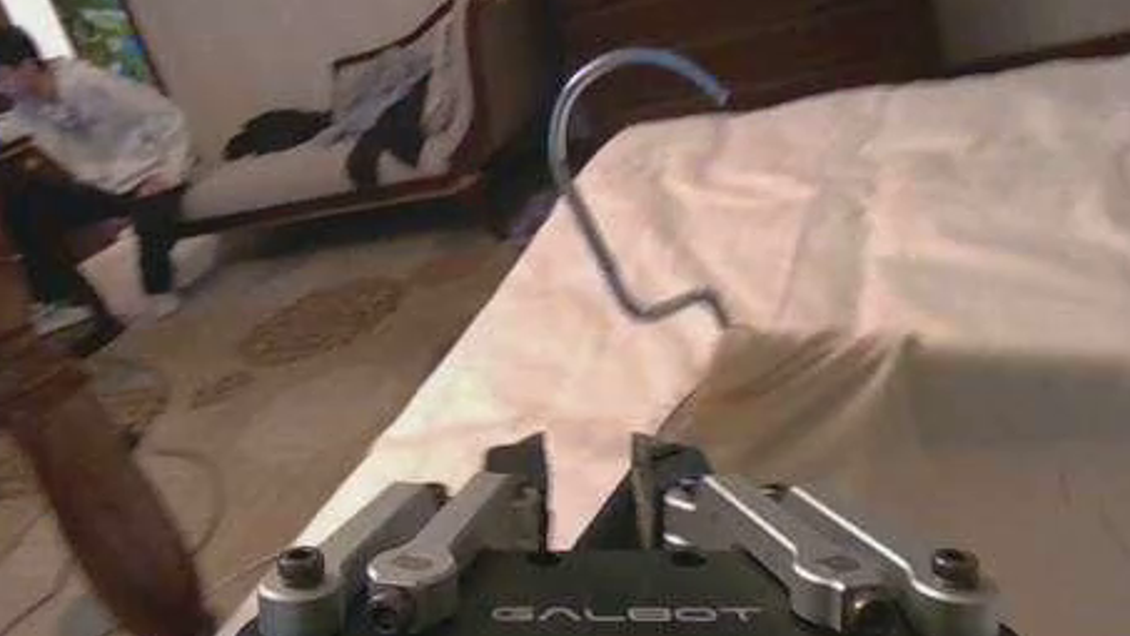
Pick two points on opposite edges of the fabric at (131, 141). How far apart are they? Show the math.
Real size: about 56.0 cm
Edge pixels: (52, 102), (188, 170)
Size in the image = sqrt((188 - 52)^2 + (170 - 102)^2) = 152 px
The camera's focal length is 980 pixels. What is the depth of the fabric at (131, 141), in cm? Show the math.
Depth = focal length * real size / size in the image = 980 * 56.0 / 152 = 361.1 cm
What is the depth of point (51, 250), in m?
3.736
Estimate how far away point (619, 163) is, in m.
1.649
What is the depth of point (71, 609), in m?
2.171
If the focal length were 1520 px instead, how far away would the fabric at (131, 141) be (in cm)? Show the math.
Depth = focal length * real size / size in the image = 1520 * 56.0 / 152 = 560.0 cm
